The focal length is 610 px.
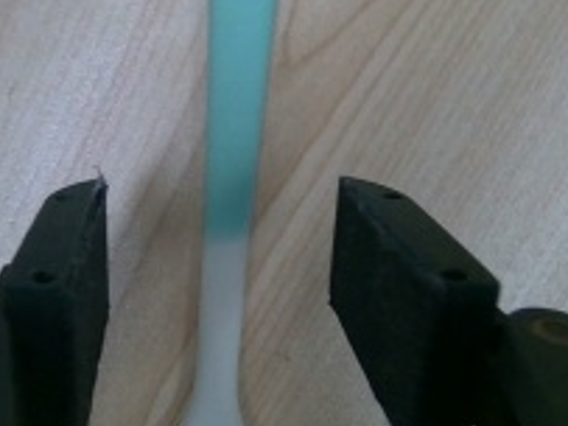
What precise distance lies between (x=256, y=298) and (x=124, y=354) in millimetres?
31

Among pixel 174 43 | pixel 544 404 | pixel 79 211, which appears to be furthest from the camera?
pixel 174 43

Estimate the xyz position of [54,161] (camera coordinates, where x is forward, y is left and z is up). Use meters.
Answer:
(0.122, 0.048, 0.011)

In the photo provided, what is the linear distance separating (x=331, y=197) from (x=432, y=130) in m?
0.024

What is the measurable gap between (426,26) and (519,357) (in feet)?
0.256

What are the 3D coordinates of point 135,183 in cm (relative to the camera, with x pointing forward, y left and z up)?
(12.5, 3.1, 0.6)

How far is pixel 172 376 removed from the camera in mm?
132

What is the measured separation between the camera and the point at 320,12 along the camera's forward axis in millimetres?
125

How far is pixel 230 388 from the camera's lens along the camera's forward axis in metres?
0.131

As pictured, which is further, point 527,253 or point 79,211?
point 527,253

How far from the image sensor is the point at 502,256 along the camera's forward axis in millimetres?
137

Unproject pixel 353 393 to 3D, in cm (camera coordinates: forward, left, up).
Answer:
(13.7, -1.4, -3.9)

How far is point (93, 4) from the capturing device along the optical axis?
0.119m

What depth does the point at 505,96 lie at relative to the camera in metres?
0.133

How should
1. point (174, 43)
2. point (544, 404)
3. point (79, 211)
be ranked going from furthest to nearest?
point (174, 43) > point (79, 211) > point (544, 404)

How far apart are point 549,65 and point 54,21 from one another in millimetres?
100

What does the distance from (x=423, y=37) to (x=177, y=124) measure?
5.2 centimetres

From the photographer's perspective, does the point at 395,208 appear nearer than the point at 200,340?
Yes

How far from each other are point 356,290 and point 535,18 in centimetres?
7.2

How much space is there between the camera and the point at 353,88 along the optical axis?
0.128m

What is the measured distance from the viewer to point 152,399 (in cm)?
13.2

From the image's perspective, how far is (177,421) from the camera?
13.3 cm
